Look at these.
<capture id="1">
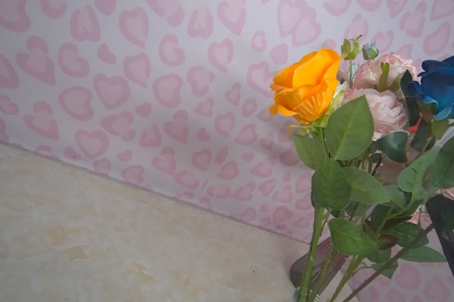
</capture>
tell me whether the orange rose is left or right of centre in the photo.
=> right
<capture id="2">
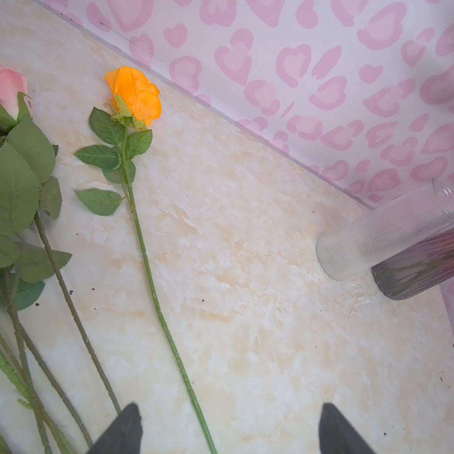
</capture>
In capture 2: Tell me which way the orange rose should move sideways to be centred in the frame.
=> right
